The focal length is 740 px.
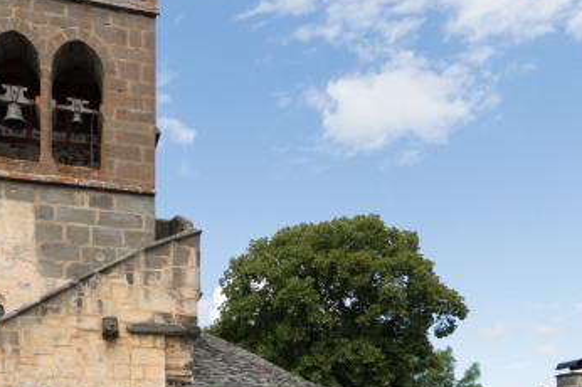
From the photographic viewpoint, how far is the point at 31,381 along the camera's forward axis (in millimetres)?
12795

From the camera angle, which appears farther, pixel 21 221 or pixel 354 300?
pixel 354 300

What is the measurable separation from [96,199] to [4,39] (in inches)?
156

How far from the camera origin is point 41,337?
13055 mm

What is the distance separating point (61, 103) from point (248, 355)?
7.81m

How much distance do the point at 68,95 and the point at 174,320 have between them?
639 centimetres

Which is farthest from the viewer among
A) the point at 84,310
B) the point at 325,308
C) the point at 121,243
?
the point at 325,308

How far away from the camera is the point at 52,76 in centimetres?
1664

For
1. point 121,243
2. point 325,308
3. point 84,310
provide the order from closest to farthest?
1. point 84,310
2. point 121,243
3. point 325,308

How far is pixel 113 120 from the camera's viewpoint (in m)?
16.5

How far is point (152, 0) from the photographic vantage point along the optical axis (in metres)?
17.4

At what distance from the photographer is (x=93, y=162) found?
16964mm

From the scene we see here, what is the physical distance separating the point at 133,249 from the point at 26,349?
3.63 meters

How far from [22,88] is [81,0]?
2.38 meters

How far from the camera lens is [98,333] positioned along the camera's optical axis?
13518mm

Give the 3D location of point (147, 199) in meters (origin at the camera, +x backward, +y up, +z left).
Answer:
(-16.44, -0.15, 3.22)

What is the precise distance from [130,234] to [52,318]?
10.8ft

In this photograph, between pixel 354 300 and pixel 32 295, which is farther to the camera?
pixel 354 300

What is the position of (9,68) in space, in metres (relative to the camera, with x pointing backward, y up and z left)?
(-17.03, 2.82, 6.45)

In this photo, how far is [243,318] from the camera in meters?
33.5

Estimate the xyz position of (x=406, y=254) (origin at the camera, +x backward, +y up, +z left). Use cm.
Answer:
(-3277, -277, -503)

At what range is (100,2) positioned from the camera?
16.8m

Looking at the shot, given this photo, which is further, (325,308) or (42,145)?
(325,308)
